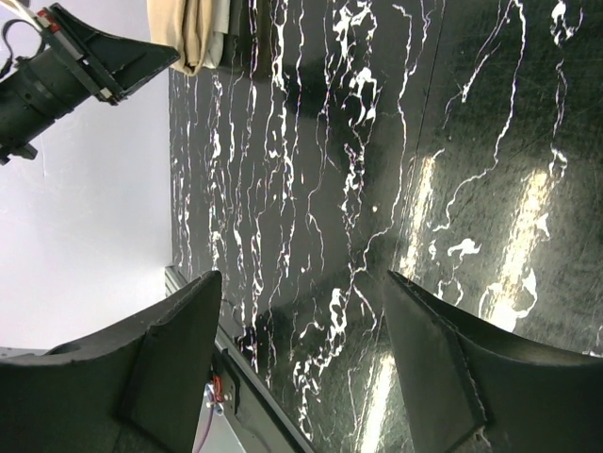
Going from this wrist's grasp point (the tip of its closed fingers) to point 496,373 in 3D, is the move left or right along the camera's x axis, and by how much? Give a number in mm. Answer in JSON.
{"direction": "right", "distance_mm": 34}

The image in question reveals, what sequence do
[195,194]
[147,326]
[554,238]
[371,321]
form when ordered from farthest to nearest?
[195,194] > [371,321] > [554,238] > [147,326]

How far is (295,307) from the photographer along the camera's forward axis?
0.41 metres

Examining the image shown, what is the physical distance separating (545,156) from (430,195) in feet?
0.24

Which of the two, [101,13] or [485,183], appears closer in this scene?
[485,183]

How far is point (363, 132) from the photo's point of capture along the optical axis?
0.29 m

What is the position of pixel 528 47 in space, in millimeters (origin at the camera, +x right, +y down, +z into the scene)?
(117, -96, 191)

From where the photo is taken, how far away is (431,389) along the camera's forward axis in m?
0.10

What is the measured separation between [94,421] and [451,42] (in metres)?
0.25

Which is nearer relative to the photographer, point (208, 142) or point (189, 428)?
point (189, 428)

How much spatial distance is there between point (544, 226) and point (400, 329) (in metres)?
0.12

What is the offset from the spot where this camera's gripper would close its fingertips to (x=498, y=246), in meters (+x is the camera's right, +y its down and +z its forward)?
(0.116, -0.010, 0.067)

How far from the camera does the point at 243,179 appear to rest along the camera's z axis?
47.8 centimetres

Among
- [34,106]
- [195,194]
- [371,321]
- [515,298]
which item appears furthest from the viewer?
[195,194]

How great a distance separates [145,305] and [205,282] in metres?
0.84

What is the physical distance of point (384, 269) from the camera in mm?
293

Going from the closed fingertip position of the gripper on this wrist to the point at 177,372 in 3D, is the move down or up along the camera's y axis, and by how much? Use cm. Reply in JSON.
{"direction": "down", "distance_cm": 1.9}

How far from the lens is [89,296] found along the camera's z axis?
79.5cm

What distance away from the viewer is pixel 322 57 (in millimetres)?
325

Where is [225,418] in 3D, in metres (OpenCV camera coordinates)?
(-0.138, 0.324, 0.633)

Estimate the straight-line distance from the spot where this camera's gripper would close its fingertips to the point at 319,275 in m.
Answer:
0.22

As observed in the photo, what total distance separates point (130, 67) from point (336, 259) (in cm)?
30.5

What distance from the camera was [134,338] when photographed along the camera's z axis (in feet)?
0.27

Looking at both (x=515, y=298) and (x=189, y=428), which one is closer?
(x=189, y=428)

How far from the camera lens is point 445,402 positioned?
8.5cm

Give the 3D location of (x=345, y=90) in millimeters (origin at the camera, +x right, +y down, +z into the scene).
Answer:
(33, -117, 306)

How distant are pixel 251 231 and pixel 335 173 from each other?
188 mm
